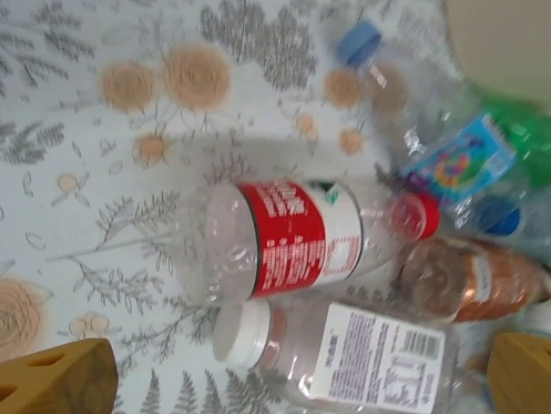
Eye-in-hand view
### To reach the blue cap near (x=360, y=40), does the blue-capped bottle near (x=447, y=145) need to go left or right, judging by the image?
left

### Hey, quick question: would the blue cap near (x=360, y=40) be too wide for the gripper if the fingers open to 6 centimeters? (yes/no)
no

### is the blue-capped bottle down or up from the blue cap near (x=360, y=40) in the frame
down

